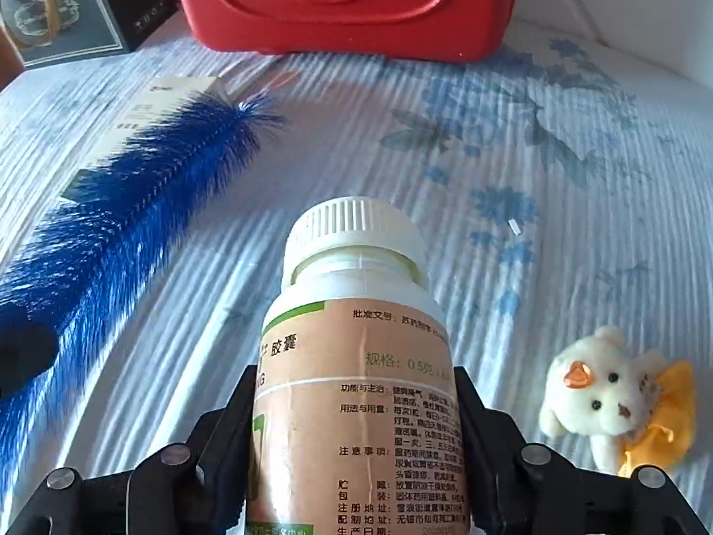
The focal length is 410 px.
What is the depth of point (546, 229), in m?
0.24
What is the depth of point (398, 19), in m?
0.28
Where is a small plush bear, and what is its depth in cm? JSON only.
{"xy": [604, 395], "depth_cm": 15.8}
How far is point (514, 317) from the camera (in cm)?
21.8
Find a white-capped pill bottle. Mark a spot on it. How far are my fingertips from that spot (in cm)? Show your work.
Where the fingertips would meet: at (358, 380), depth ~ 12.9 cm
White-capped pill bottle: at (358, 484), depth ~ 6.8 cm
Forward = object depth - fingertip depth = 6.8 - 12.9 = -6.1 cm
Right of the fingertips ~ -0.1 cm
Down from the fingertips ~ 0.3 cm
Total distance = sqrt(forward**2 + right**2 + down**2) = sqrt((-6.1)**2 + (-0.1)**2 + 0.3**2) = 6.1 cm
